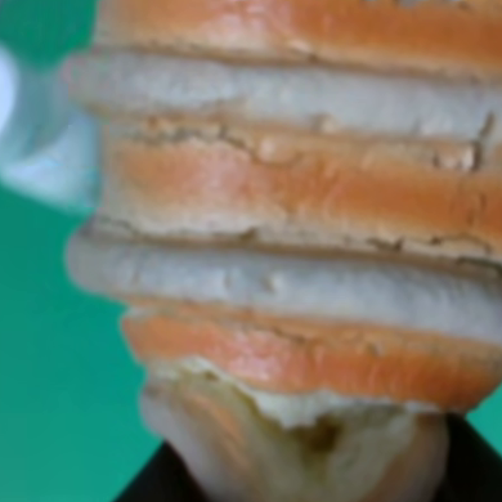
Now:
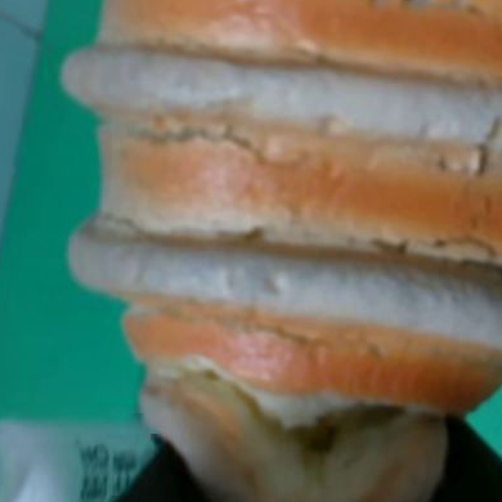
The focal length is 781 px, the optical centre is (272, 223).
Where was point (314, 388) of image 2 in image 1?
moved
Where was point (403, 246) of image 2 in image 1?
moved
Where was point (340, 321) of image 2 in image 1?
moved
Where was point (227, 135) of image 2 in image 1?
moved
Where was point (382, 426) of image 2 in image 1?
moved
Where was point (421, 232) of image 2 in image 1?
moved
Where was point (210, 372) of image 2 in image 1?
moved
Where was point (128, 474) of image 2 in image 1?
hidden
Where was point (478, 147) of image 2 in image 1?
moved
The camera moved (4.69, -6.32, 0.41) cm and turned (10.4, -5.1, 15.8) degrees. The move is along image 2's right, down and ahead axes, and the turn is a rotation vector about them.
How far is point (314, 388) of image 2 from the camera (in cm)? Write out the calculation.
In image 1: it moved, so can't triangulate
Estimated depth ≈ 7.5 cm
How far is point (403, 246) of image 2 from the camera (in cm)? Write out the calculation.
In image 1: it moved, so can't triangulate
Estimated depth ≈ 7.6 cm
